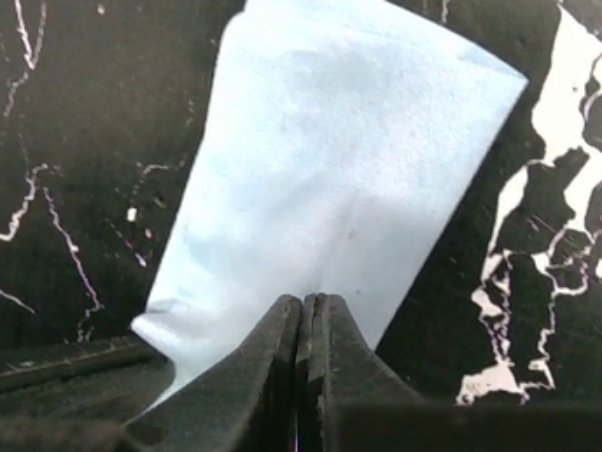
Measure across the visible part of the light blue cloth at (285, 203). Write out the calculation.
Physical span ≈ 6.1 cm
Edges: (198, 153), (414, 276)
Span in the image = √((414 − 198)² + (276 − 153)²) = 249 px
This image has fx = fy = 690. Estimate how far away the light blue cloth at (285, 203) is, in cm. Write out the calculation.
Depth = focal length × physical span ÷ span in the image = 690 × 6.1 ÷ 249 = 16.9 cm
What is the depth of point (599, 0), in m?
0.141
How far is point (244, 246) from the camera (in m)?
0.175
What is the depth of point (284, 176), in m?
0.167
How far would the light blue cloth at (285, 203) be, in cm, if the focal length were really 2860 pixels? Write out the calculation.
Depth = focal length × physical span ÷ span in the image = 2860 × 6.1 ÷ 249 = 70.1 cm
